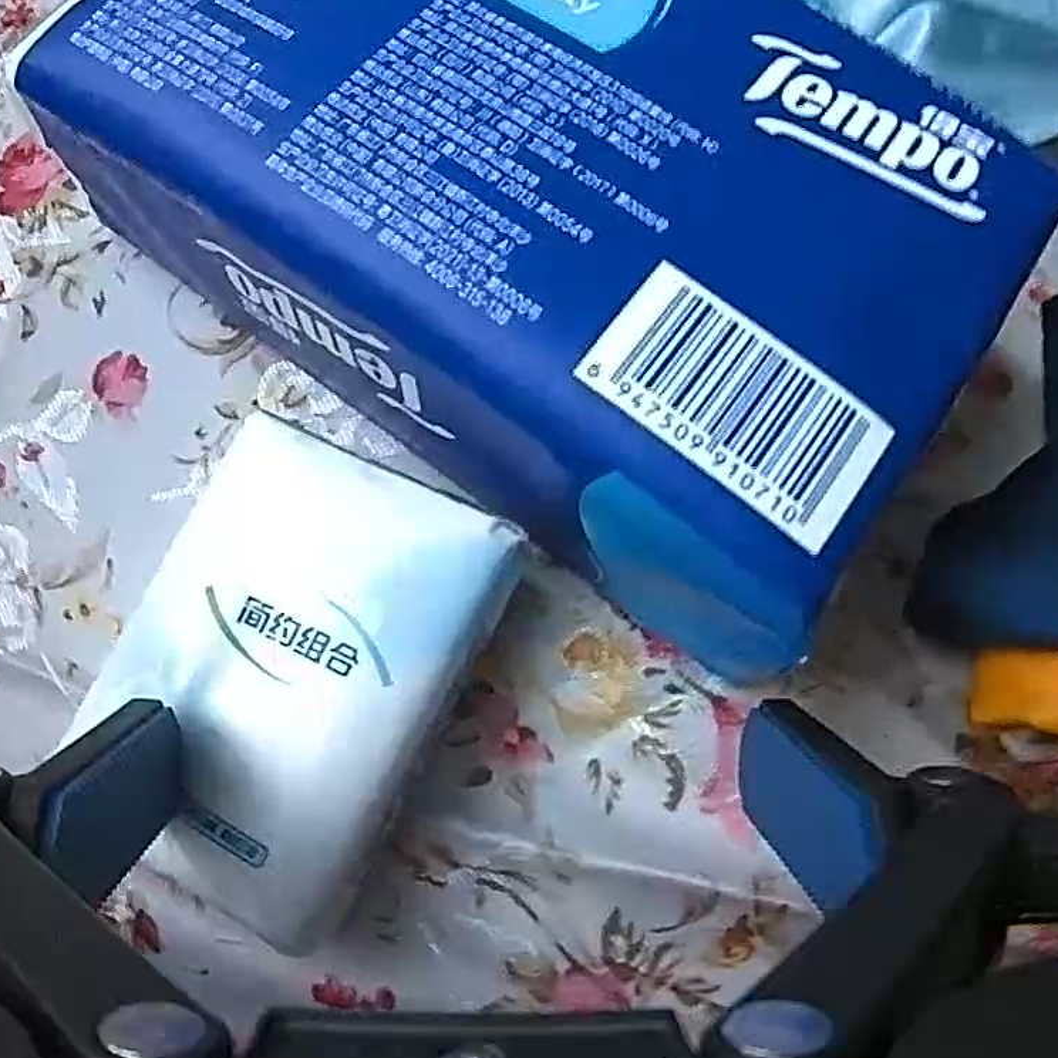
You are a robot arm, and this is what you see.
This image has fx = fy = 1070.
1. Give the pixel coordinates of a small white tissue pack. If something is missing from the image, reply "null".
column 306, row 666
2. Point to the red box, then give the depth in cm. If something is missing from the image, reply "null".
null
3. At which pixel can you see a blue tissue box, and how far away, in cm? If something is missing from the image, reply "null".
column 533, row 211, 14 cm
